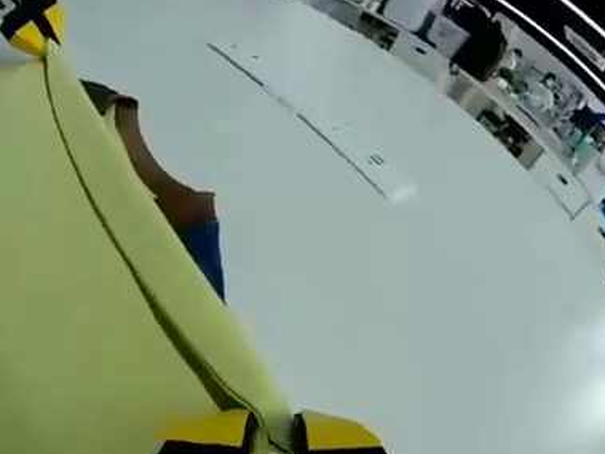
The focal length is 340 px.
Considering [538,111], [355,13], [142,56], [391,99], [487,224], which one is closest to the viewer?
[142,56]

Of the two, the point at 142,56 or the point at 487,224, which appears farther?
the point at 487,224

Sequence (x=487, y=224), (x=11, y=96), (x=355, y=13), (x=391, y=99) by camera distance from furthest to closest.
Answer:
1. (x=355, y=13)
2. (x=391, y=99)
3. (x=487, y=224)
4. (x=11, y=96)

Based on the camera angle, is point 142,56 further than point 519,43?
No

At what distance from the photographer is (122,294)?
12.0 cm

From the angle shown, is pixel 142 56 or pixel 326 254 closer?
pixel 326 254

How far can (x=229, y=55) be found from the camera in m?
0.354

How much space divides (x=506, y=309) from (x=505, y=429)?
11.2cm

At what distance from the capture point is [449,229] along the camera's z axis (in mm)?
285

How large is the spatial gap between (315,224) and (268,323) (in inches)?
3.11

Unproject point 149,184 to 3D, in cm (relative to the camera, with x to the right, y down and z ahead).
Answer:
(-8.3, -2.4, 17.2)

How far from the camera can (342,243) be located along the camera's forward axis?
0.211m

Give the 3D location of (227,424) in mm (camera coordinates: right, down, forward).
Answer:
(-21, 59, 87)

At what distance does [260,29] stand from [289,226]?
430mm

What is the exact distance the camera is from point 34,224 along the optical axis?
117 mm

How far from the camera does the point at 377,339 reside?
172 mm

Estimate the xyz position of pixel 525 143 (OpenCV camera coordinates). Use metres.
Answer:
(2.924, -1.138, 3.640)

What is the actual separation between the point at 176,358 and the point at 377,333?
0.108m

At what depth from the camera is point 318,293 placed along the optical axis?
6.97 inches

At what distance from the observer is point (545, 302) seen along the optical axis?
29.4cm

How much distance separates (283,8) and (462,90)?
6.344 feet

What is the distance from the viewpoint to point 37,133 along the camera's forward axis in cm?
15.5

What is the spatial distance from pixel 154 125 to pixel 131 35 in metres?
0.203
